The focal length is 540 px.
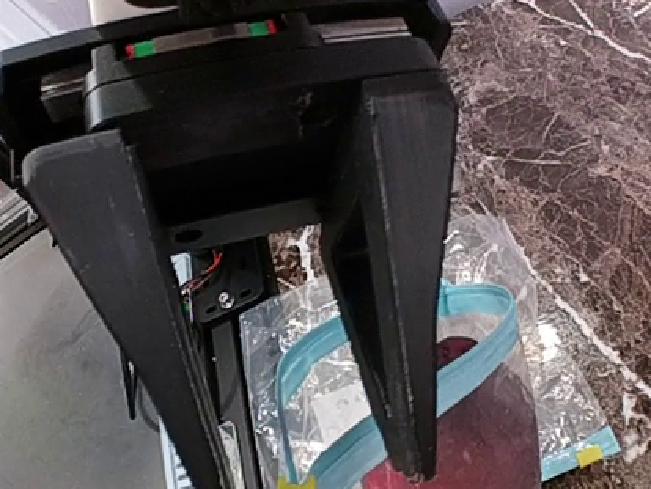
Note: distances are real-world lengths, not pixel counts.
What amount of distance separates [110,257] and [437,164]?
0.06 meters

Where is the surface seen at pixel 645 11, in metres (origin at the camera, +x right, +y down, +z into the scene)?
(0.333, -0.242, 0.458)

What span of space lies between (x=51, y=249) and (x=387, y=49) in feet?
2.18

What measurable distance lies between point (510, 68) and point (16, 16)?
17.31 inches

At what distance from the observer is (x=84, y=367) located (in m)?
0.50

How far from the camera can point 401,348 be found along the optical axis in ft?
0.33

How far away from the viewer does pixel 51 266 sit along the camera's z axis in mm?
629

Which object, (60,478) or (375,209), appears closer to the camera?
(375,209)

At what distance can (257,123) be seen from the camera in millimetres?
105

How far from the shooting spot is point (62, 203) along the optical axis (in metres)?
0.09

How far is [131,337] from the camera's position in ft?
0.29

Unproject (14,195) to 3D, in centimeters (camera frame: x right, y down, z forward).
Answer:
(-51.7, -8.7, 79.6)

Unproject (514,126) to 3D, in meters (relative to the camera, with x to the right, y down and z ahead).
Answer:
(0.166, -0.104, 0.446)

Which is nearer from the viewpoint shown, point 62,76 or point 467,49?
point 62,76

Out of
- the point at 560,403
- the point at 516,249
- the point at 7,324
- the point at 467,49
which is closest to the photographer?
the point at 560,403

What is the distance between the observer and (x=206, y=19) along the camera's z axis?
99 millimetres

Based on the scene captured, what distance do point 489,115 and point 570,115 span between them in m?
0.07

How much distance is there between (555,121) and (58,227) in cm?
43.6

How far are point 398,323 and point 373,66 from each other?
50 millimetres

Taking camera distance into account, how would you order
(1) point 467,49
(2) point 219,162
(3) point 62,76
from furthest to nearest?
(1) point 467,49 → (2) point 219,162 → (3) point 62,76

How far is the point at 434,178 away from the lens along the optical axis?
3.99 inches

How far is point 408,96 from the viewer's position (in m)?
0.10
